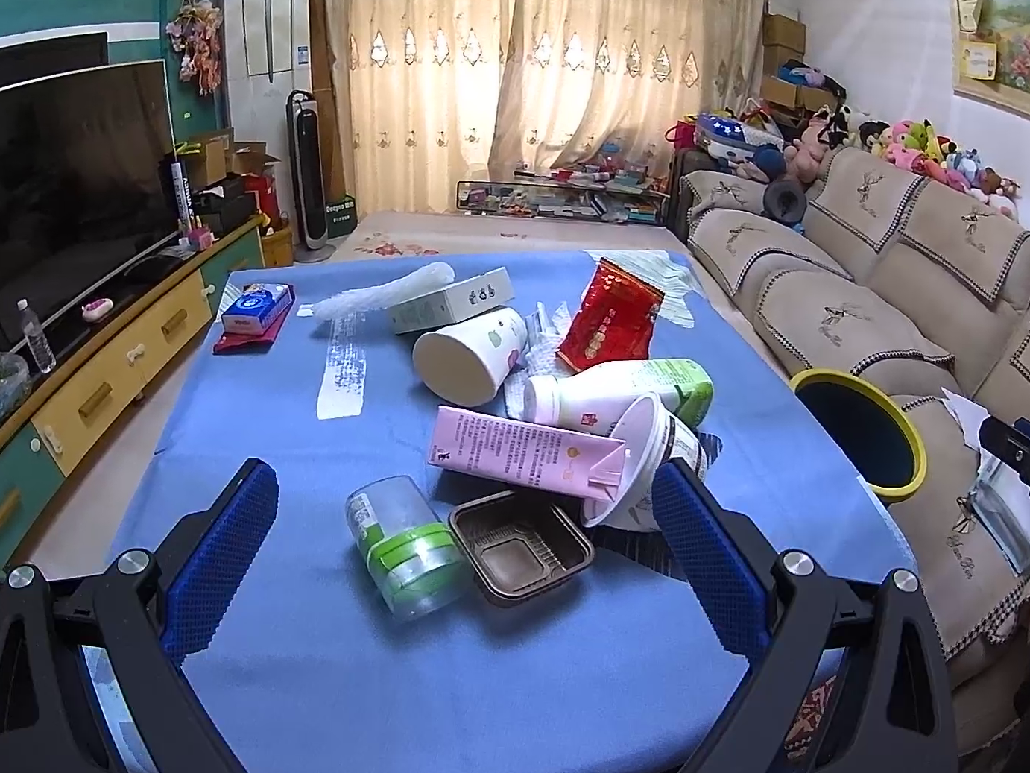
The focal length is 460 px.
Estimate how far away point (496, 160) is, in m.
2.85
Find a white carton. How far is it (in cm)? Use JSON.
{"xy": [452, 304], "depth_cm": 38.7}
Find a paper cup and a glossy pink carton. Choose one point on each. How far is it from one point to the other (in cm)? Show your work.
Paper cup: at (463, 361), depth ≈ 36.2 cm
Glossy pink carton: at (534, 455), depth ≈ 27.2 cm
Offset in the image plane ≈ 6.8 cm
Depth offset = 36.2 - 27.2 = 9.0 cm
Distance = √(offset in the image plane² + depth offset²) = √(6.8² + 9.0²) = 11.3 cm
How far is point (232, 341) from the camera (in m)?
0.46
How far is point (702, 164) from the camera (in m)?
2.10
